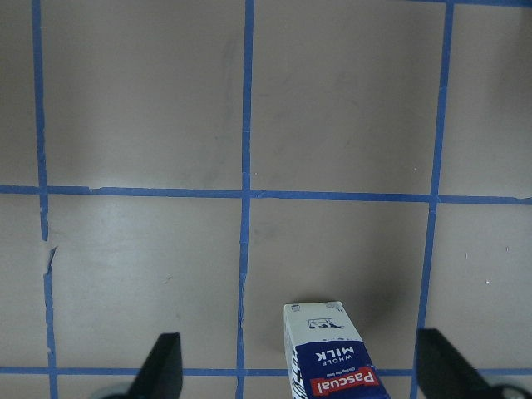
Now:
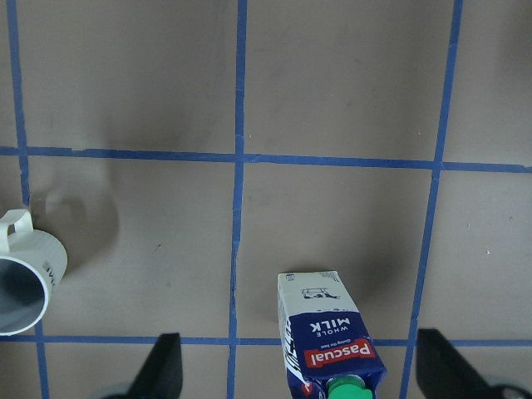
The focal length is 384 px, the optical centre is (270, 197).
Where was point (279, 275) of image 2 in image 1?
[285, 306]
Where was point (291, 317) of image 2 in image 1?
[297, 347]
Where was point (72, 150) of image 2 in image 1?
[89, 189]
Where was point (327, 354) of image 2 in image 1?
[333, 382]
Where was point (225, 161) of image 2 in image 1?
[233, 197]
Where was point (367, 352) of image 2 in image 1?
[371, 379]
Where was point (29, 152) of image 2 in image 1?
[49, 191]
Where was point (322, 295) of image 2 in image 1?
[327, 325]
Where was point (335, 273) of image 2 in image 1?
[339, 303]
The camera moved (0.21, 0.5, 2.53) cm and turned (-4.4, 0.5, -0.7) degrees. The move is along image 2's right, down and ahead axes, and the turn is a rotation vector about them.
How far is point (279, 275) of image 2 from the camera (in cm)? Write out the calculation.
In image 1: (285, 306)
Lens distortion: small
Without the rotation = (285, 306) rotated by (4.4, -0.5, 0.7) degrees = (280, 275)
Parallax in x = 280 - 279 = 1 px, too small to triangulate
Estimated depth ≈ 47.7 cm
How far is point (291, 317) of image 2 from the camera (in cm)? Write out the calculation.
In image 1: (297, 347)
Lens distortion: small
Without the rotation = (297, 347) rotated by (4.4, -0.5, 0.7) degrees = (291, 314)
Parallax in y = 314 - 317 = -3 px, too small to triangulate
Estimated depth ≈ 37.7 cm
